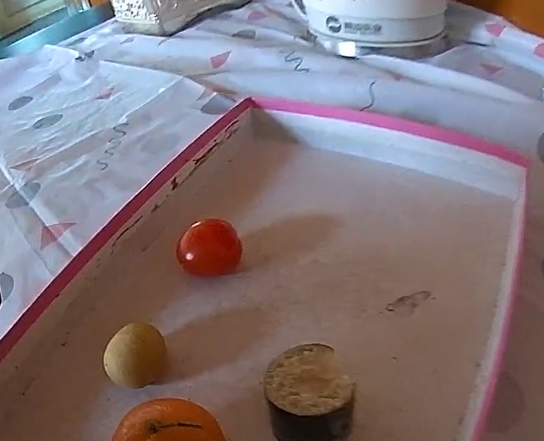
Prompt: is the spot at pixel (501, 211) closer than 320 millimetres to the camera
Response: Yes

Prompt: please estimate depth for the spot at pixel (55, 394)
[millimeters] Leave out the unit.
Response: 189

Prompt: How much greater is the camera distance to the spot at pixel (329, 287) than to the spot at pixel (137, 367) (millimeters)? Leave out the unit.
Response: 44

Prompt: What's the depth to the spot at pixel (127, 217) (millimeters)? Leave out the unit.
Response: 242

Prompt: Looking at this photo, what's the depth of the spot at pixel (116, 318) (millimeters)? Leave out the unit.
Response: 220

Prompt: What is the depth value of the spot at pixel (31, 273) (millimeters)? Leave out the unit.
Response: 258

